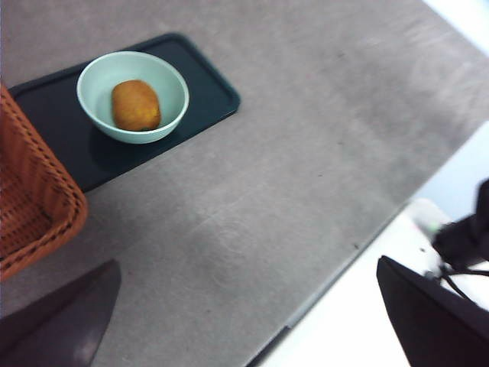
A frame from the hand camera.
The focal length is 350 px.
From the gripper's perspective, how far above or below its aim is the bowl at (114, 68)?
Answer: up by 2.1 inches
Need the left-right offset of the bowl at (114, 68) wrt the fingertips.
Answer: left by 6.6 inches
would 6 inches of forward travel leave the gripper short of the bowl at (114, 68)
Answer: yes
